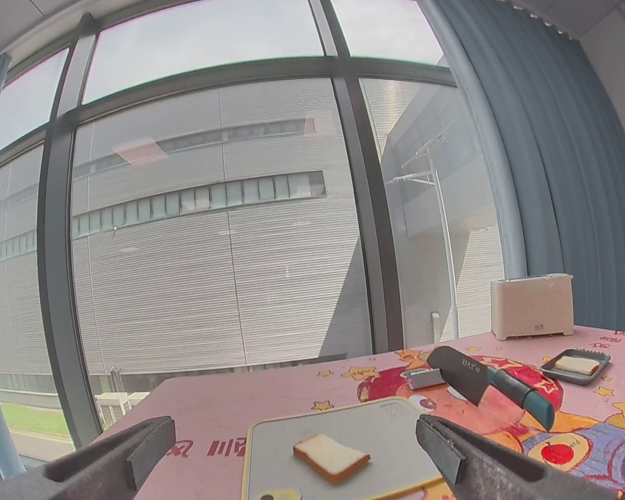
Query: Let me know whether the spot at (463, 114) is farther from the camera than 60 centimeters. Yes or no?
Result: Yes.
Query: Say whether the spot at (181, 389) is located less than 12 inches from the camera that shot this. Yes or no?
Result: No.
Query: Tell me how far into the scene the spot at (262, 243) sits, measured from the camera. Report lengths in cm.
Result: Maybe 106.5 centimeters.
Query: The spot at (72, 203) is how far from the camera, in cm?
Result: Approximately 100.7 centimeters.
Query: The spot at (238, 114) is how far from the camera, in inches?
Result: It's roughly 44.5 inches from the lens.
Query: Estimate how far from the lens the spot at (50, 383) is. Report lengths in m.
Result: Approximately 0.831 meters.
